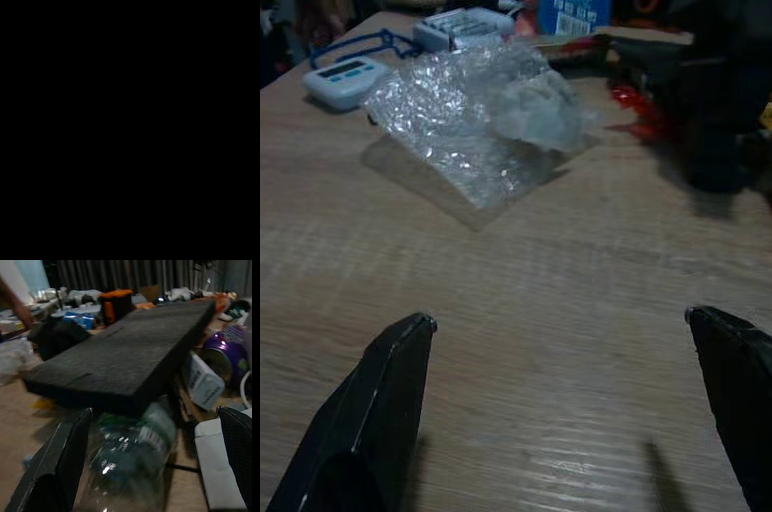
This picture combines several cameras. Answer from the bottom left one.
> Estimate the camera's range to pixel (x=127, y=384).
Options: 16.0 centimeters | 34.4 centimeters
16.0 centimeters
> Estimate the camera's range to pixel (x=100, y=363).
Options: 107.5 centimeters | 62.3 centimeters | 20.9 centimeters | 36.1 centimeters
20.9 centimeters
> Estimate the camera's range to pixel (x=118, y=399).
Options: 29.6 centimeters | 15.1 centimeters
15.1 centimeters
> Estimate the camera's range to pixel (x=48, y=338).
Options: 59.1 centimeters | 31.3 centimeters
31.3 centimeters
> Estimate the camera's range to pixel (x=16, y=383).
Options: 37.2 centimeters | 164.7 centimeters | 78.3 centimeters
37.2 centimeters
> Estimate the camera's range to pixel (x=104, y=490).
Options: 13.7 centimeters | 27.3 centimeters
13.7 centimeters
